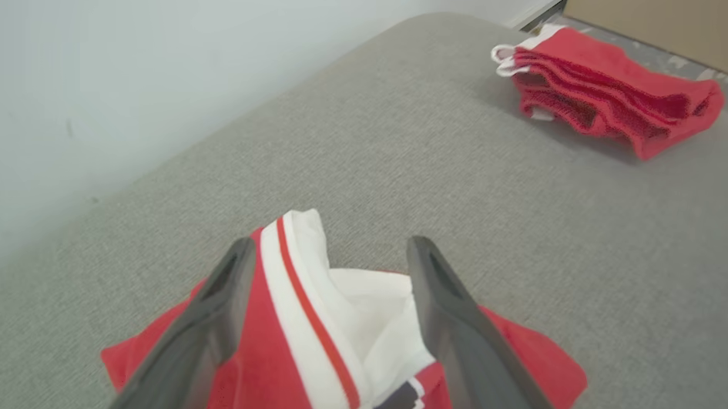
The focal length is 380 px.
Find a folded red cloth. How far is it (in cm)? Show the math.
Location: (605, 90)
Opposite edges: (491, 50), (704, 130)
Span in the image = √((704 - 491)² + (130 - 50)²) = 228 px
Actual span ≈ 17.5 cm
Depth = focal length × actual span / span in the image = 380 × 17.5 / 228 = 29.2 cm
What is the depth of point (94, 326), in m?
0.24
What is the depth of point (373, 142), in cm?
31.5
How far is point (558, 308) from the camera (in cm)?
22.7
